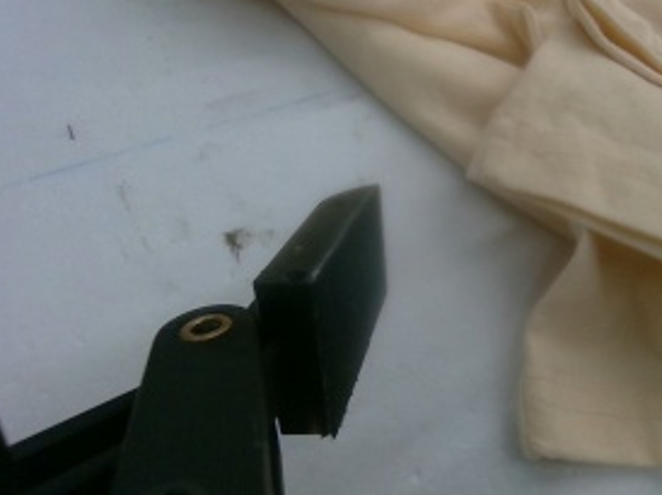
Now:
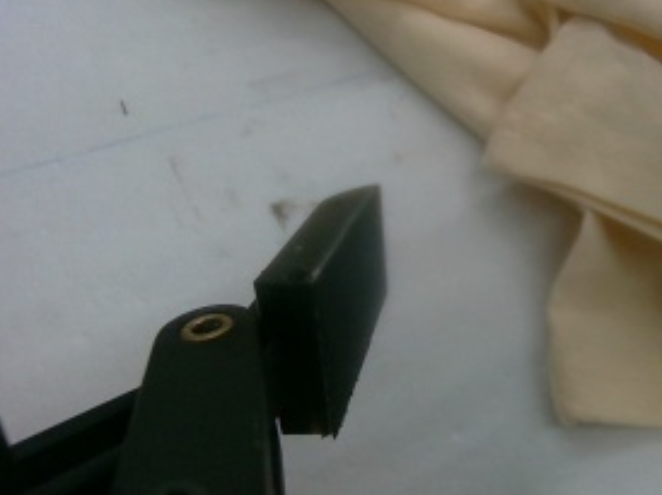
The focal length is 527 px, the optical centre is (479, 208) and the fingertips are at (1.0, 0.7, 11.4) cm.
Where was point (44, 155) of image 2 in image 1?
out of view
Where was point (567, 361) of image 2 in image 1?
[538, 392]
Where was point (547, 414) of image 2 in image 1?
[510, 452]
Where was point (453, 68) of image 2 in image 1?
[422, 86]
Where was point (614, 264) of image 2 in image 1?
[598, 290]
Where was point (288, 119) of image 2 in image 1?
[247, 142]
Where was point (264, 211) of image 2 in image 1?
[217, 241]
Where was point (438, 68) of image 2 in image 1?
[407, 86]
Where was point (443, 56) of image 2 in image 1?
[412, 74]
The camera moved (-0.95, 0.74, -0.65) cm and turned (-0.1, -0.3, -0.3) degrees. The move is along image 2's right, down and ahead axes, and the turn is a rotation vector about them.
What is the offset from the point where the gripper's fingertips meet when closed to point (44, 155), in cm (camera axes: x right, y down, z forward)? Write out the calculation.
Match in image 1: out of view, so can't triangulate
Estimated depth ~ 14.3 cm
Right of the camera ~ -12.0 cm
Down from the camera ~ -1.5 cm
From the fingertips = (right, down, depth) - fingertips = (-12.0, -1.5, 14.3) - (1.0, 0.7, 11.4) = (-13.0, -2.2, 2.9) cm
Between the fingers? no
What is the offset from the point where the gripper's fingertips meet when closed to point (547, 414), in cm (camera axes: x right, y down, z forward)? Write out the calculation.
Match in image 1: (510, 452)
Lens distortion: small
With the camera's turn undone = (510, 452) rotated by (0.1, 0.3, 0.3) degrees = (511, 451)
Shift in y = 451 - 414 = 37 px
Pixels from centre = 451 - 208 = 243 px
Depth = (focal length * move down - pixels from centre * move ahead) / shift = (527 * 0.74 - 243 * (-0.65)) / 37 = (389.98 - (-157.95)) / 37 = 547.93 / 37 = 14.8 cm
Right of the camera = (x - centre x) * depth / focal length = (547 - 479) * 14.8 / 527 = 1.9 cm
Down from the camera = (y - centre y) * depth / focal length = (414 - 208) * 14.8 / 527 = 5.8 cm
From the fingertips = (right, down, depth) - fingertips = (1.9, 5.8, 14.8) - (1.0, 0.7, 11.4) = (0.9, 5.1, 3.4) cm
Between the fingers? no
